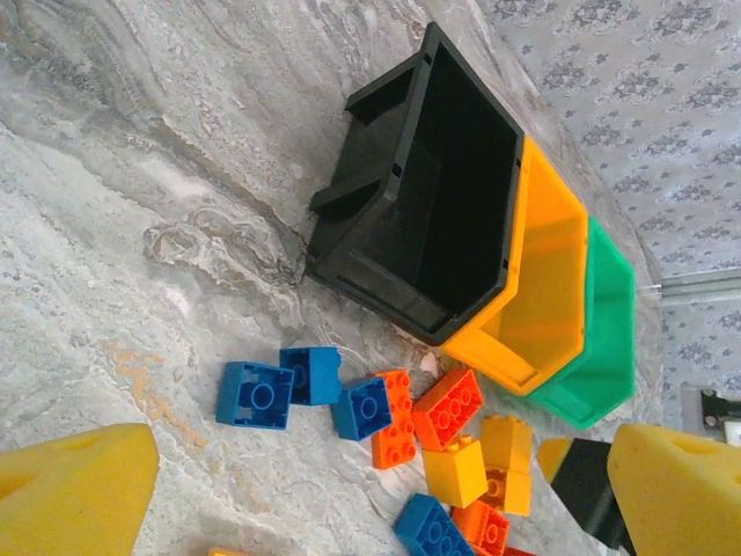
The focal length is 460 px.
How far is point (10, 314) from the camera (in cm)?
18.6
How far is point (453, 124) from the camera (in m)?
0.360
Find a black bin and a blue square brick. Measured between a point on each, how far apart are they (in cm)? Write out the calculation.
Black bin: at (415, 209), depth ~ 37.3 cm
Blue square brick: at (256, 390), depth ~ 24.0 cm
Offset in the image plane ~ 15.0 cm
Depth offset = 37.3 - 24.0 = 13.3 cm
Total distance = sqrt(offset in the image plane**2 + depth offset**2) = sqrt(15.0**2 + 13.3**2) = 20.0 cm
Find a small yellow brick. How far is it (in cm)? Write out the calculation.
Position in the image: (454, 469)
Opposite edges: (450, 442), (461, 506)
Apparent size = sqrt((461 - 450)**2 + (506 - 442)**2) = 65 px
Physical size ~ 4.4 cm
Depth = focal length * physical size / apparent size = 460 * 4.4 / 65 = 31.1 cm
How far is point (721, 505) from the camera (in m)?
0.064
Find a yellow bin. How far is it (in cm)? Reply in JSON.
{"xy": [526, 335], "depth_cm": 41.0}
